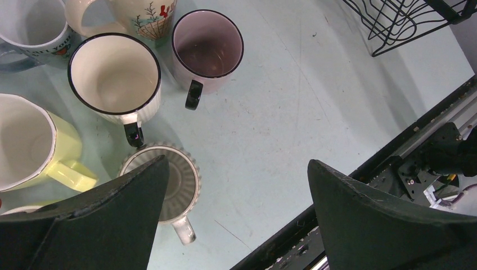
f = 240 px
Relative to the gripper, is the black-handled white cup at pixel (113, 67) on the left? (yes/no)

Yes.

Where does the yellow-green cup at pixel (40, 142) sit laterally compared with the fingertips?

24.2 centimeters left.

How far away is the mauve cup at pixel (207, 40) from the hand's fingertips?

25.9 centimeters.

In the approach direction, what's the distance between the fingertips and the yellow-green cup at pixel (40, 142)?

10.0 centimeters.

